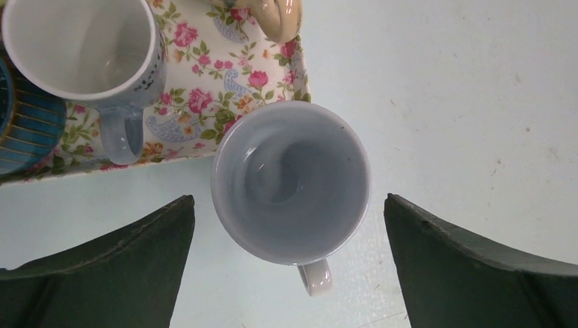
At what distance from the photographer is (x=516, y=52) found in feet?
1.027

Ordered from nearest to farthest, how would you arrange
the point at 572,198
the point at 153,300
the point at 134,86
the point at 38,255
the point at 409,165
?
the point at 153,300
the point at 134,86
the point at 38,255
the point at 409,165
the point at 572,198

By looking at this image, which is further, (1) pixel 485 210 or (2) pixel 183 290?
(1) pixel 485 210

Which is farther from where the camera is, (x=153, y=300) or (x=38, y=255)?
(x=38, y=255)

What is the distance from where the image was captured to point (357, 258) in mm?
271

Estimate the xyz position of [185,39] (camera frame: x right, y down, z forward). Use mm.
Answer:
(-82, -99, 254)

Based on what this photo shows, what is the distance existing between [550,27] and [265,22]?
30.6cm

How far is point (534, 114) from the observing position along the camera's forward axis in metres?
0.311

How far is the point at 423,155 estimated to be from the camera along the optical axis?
28.8 cm

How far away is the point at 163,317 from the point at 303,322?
0.172 meters

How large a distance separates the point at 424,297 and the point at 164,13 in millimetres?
262

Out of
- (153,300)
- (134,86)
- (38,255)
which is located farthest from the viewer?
(38,255)

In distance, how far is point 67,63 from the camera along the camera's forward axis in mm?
194

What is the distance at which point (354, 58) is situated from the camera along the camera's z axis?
282 mm

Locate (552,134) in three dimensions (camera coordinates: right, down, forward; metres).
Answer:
(0.262, -0.029, 0.313)

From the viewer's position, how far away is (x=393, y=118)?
285 millimetres

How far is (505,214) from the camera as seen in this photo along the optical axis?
0.298m

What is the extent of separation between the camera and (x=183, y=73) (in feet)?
0.828

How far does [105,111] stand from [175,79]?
8.2 centimetres

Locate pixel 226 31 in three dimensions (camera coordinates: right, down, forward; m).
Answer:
(-0.050, -0.107, 0.261)

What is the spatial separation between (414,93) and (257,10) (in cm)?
15.9

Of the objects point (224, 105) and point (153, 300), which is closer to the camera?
point (153, 300)

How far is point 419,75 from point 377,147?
80 mm
